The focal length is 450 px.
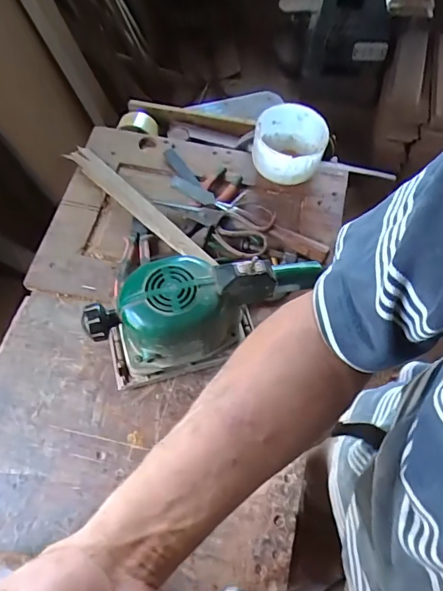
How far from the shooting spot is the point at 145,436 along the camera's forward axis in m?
0.621

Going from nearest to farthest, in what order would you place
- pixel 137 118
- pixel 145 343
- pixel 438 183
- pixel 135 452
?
pixel 438 183, pixel 145 343, pixel 135 452, pixel 137 118

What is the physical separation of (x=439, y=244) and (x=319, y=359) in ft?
0.370

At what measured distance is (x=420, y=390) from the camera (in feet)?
1.250

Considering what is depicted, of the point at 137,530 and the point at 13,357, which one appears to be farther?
the point at 13,357

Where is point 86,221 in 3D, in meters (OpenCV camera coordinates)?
(-0.230, -0.127, 0.771)

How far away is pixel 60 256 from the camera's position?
740mm

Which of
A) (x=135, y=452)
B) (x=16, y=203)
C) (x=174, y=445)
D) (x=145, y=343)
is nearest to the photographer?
(x=174, y=445)

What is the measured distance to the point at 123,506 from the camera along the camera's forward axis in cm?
28.5

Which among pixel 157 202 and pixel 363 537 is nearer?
pixel 363 537

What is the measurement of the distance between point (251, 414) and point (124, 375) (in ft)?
1.183

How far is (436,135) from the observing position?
1542 millimetres

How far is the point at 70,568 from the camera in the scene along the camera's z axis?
0.258 meters

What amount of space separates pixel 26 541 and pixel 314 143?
0.770 meters

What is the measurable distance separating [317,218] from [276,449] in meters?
0.540

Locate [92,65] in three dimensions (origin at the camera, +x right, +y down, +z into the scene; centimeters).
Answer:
(-40.2, -72.0, 141.0)

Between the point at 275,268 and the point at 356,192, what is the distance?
34.8 centimetres

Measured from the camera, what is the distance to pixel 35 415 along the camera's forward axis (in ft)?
2.094

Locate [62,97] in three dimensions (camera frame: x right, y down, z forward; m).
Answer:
(-0.502, -0.625, 1.424)

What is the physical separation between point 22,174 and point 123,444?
35.03 inches

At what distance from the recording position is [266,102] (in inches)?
49.45

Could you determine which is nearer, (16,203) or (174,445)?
(174,445)

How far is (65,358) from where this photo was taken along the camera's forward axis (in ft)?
2.206
